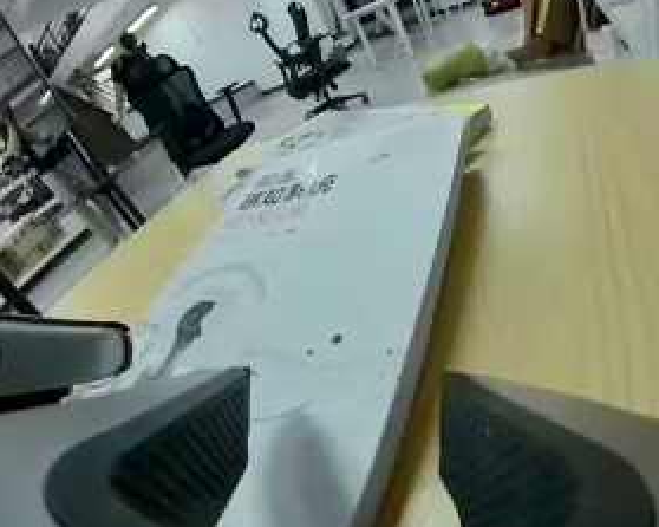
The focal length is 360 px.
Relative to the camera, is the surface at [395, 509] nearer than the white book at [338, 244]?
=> yes
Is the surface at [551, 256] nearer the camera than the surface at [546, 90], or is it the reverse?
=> the surface at [551, 256]
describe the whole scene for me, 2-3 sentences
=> A white book with Chinese characters on its cover lies on a light wood-coloured surface, with dark gripper fingers at the bottom of the frame. There is something yellow at the book's far end. Behind it is an indoor space with black office chairs, shelving on the left and a green bundle on the floor.
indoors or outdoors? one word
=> Indoors
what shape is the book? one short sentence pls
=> It's a flat rectangle.
